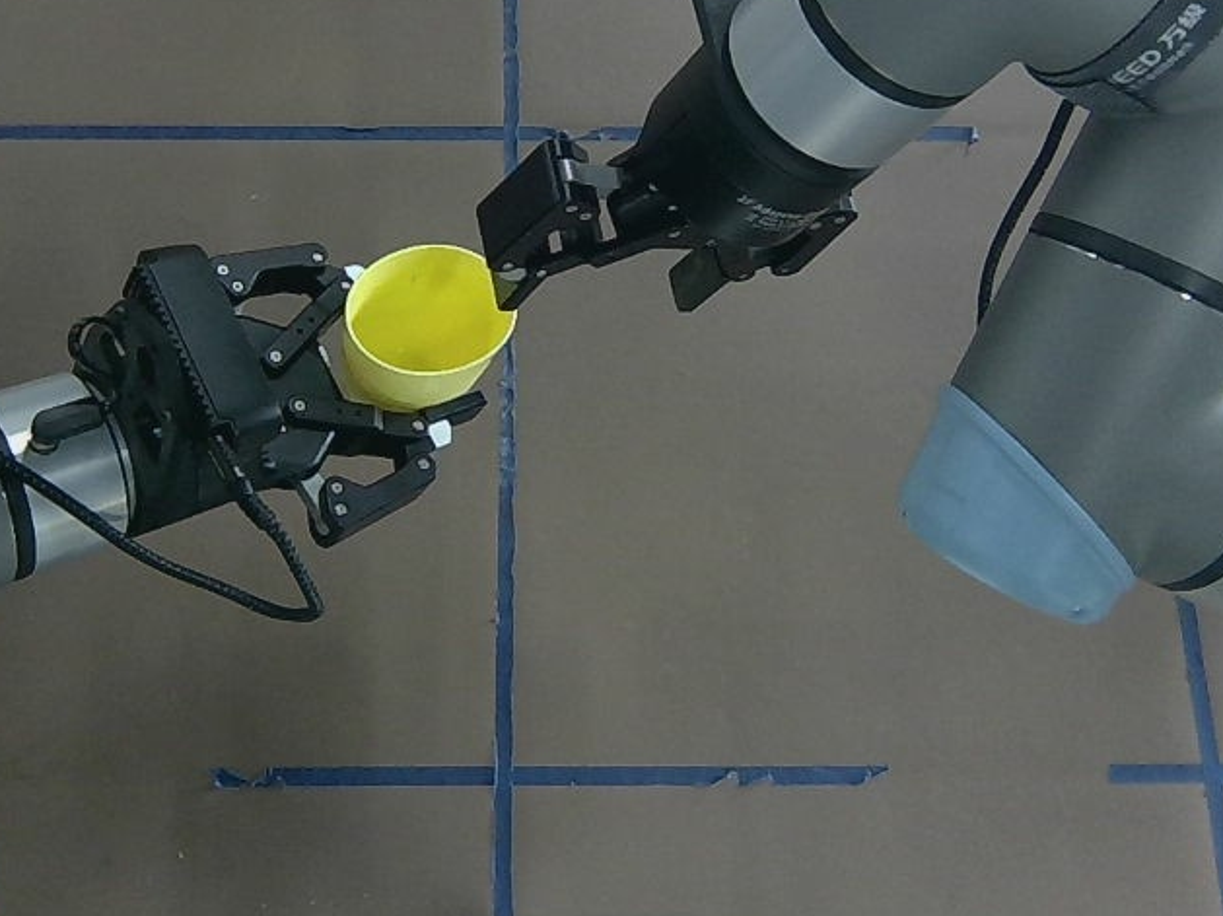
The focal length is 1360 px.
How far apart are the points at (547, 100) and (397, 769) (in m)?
0.43
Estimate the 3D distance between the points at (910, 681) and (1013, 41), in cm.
48.7
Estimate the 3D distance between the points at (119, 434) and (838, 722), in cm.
44.6
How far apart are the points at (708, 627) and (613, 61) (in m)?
0.38
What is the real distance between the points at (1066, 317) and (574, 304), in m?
0.47
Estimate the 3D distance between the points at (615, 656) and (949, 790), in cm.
19.9
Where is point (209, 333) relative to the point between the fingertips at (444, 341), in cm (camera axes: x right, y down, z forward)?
-7.7, -0.8, -16.3
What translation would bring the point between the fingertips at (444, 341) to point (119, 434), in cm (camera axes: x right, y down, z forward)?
-11.9, 3.3, -13.4
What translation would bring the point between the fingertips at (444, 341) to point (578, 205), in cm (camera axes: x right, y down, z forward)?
6.2, -5.6, -17.4
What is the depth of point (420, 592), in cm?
79.2
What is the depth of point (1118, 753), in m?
0.76
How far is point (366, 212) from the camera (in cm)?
87.9
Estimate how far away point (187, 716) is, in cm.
76.6
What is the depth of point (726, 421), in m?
0.83
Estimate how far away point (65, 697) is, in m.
0.77
